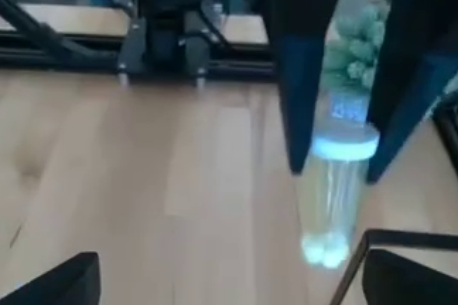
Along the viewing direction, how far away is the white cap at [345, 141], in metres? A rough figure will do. 0.17 metres.
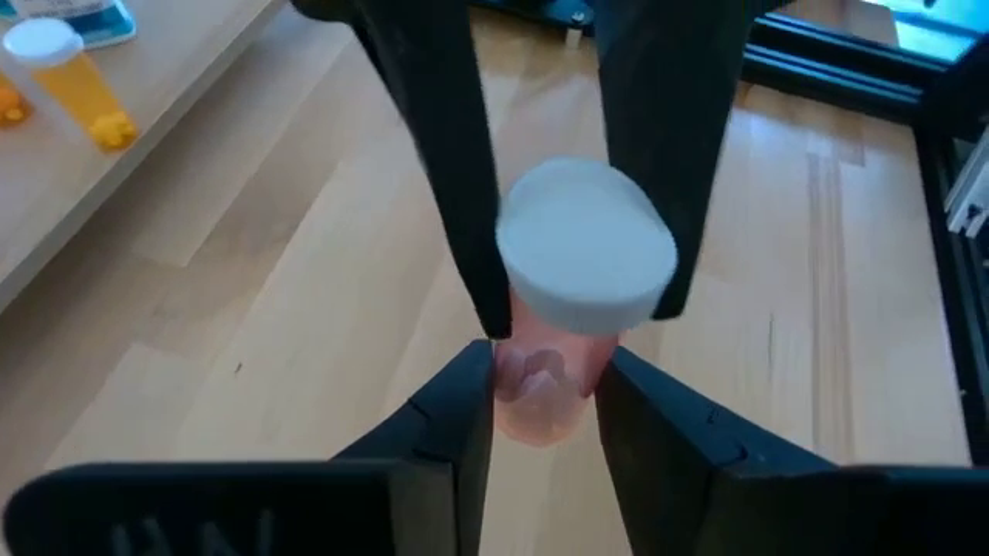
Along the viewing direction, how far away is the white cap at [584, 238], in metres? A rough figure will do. 0.08 metres.
